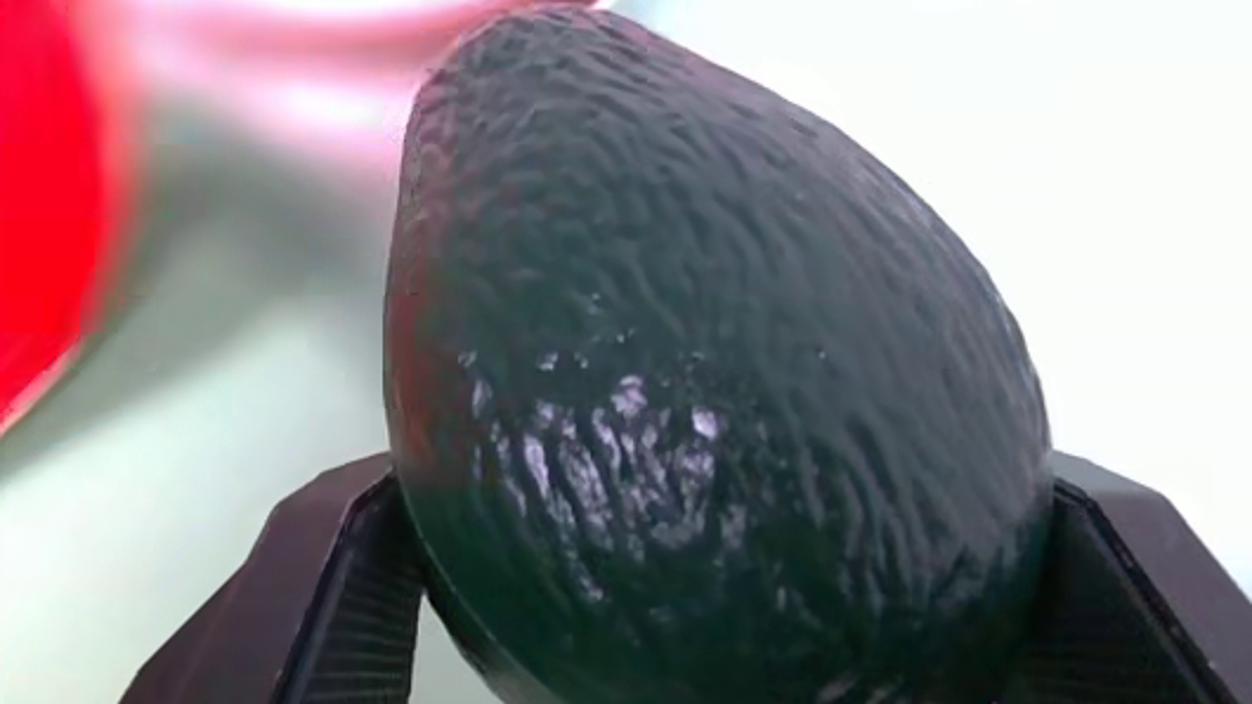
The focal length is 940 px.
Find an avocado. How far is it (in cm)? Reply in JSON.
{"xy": [716, 407], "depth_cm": 6.3}
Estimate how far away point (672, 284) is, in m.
0.067
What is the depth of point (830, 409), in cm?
6.5
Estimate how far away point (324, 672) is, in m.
0.064
